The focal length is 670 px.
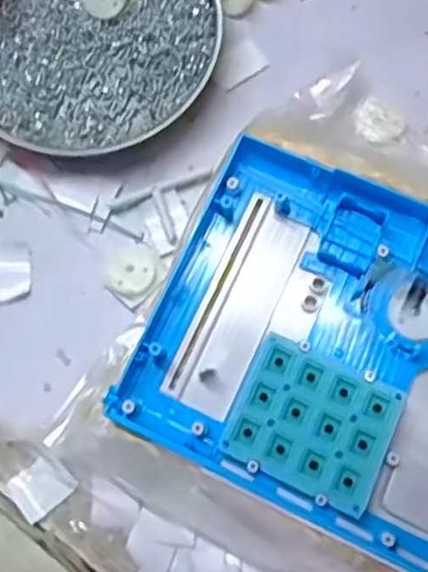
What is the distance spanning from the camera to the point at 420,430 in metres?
0.277

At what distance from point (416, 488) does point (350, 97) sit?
18.0 cm

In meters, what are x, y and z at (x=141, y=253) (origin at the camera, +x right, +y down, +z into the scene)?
(-0.035, -0.016, 0.321)

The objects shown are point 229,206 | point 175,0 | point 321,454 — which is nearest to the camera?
point 321,454

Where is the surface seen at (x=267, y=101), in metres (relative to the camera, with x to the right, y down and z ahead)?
(0.028, -0.095, 0.336)

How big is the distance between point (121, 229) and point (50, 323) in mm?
56

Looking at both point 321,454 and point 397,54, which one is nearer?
point 321,454

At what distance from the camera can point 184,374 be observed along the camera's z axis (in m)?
0.283

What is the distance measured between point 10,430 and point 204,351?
9.8cm

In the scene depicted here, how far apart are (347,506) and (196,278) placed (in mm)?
109

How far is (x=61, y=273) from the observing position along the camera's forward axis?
325mm

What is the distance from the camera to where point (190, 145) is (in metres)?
0.333

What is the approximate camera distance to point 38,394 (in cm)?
31.3

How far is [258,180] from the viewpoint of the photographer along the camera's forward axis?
29.3 centimetres

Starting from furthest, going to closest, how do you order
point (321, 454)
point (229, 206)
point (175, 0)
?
point (175, 0) > point (229, 206) > point (321, 454)

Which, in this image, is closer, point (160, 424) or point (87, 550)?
point (160, 424)

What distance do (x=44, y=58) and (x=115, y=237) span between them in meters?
0.103

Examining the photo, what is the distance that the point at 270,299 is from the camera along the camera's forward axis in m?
0.286

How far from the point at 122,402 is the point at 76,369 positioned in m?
0.053

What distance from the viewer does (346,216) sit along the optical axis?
288mm

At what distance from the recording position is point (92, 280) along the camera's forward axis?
324mm

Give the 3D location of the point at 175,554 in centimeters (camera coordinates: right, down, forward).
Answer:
(-1.6, 11.1, 29.0)

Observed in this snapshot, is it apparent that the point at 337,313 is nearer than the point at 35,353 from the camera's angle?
Yes
